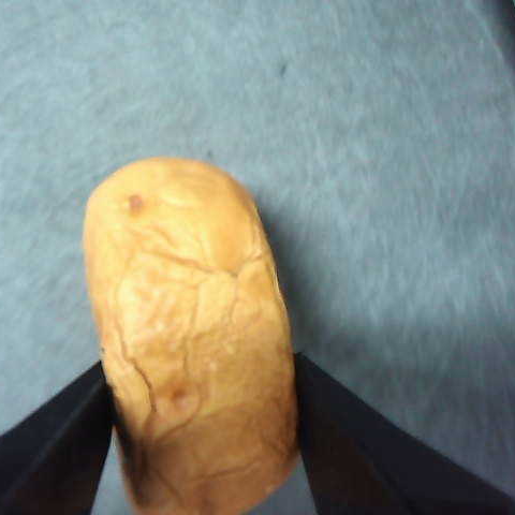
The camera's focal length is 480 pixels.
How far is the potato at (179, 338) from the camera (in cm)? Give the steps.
Physical span ≈ 4.2 cm
Edges: (101, 353), (288, 319)
Apparent span = √((288 - 101)² + (353 - 319)²) = 190 px
Distance = focal length × physical span / apparent span = 480 × 4.2 / 190 = 10.6 cm
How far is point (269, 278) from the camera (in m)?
0.11
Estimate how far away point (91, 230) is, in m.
0.12
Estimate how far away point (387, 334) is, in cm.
15.3
